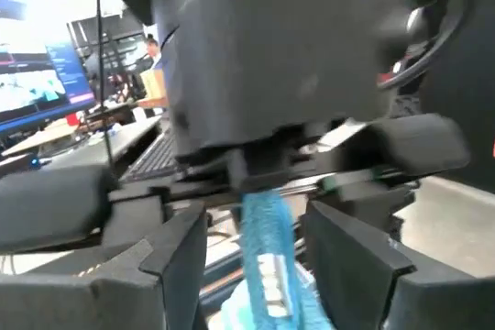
Please estimate the fingertips' distance from the blue towel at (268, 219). (Unit: centimeters) Digits only.
0.4

